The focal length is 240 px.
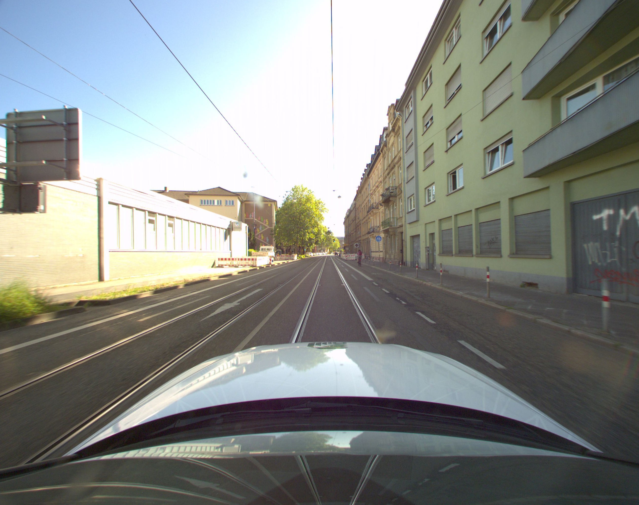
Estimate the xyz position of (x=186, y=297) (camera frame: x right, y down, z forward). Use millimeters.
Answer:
(-4995, 1667, 8686)

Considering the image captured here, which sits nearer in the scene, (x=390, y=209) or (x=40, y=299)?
(x=40, y=299)

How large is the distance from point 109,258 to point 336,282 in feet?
42.9

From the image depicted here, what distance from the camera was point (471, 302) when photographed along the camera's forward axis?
24.1 feet

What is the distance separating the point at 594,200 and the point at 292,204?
156 feet

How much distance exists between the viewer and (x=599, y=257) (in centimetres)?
679

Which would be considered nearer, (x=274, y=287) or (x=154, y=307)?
(x=154, y=307)

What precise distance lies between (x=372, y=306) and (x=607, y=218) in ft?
22.5

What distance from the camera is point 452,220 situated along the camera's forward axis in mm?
14681

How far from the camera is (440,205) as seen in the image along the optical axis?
52.2ft

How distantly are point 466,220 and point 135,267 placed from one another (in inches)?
804

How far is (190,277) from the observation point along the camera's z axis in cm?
1543

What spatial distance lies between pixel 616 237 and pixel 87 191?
21.3 m

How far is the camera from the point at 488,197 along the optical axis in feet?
36.6

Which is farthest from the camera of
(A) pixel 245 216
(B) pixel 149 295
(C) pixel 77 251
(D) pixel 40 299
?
(A) pixel 245 216

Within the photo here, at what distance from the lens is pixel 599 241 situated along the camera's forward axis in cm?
676

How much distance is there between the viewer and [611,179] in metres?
6.43

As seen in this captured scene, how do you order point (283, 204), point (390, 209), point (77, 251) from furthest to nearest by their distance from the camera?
point (283, 204), point (390, 209), point (77, 251)

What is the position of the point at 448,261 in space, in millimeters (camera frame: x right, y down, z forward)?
(7795, 670, 14942)

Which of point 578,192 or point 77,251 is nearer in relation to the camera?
point 578,192

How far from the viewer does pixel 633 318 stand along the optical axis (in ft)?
16.4

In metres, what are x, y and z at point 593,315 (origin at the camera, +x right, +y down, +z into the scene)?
(5.95, 1.41, 5.29)

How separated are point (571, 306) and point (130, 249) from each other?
20620mm
